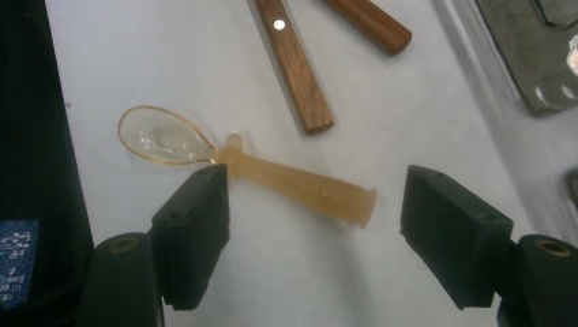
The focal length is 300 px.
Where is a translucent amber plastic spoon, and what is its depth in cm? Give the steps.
Position in the image: (160, 134)
Opposite edges: (120, 122), (373, 206)
Apparent size = √((373 - 120)² + (206 - 122)²) = 267 px
True size ≈ 13.8 cm
Distance from the camera = focal length × true size / apparent size = 300 × 13.8 / 267 = 15.5 cm
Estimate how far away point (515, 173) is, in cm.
15.8
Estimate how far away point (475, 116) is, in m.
0.163
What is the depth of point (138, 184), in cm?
15.5
